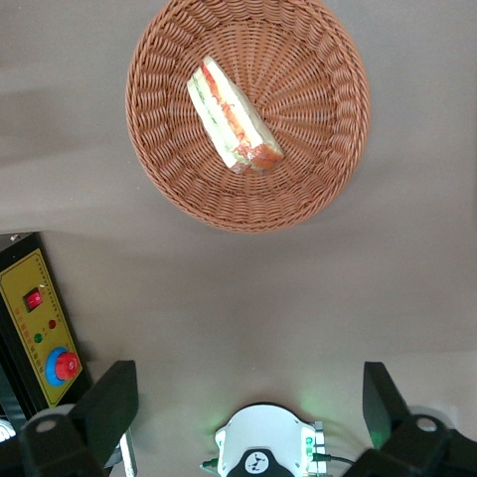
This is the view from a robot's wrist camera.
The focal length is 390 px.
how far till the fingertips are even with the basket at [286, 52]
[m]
0.348 m
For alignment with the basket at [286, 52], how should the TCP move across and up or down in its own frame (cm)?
2.0 cm to the right and 23.2 cm up
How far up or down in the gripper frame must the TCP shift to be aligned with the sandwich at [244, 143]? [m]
0.115 m up
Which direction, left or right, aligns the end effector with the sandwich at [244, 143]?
left
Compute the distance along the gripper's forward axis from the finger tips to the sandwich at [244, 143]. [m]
0.263 m
